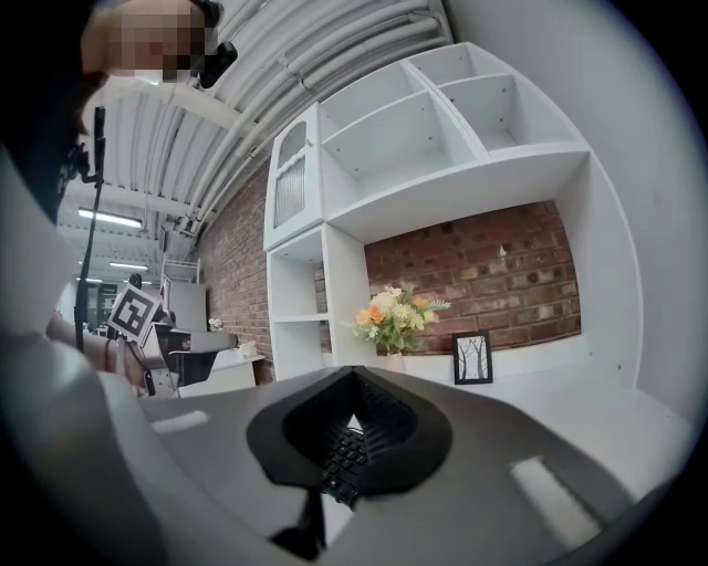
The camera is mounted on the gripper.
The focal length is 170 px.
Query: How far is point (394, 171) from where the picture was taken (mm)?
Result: That's 571 millimetres.
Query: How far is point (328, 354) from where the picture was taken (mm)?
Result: That's 677 millimetres.
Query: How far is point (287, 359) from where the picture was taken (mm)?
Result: That's 537 millimetres.
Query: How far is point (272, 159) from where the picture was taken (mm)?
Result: That's 614 millimetres.
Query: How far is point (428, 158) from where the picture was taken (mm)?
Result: That's 504 millimetres.
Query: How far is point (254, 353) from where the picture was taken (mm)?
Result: That's 1005 millimetres.
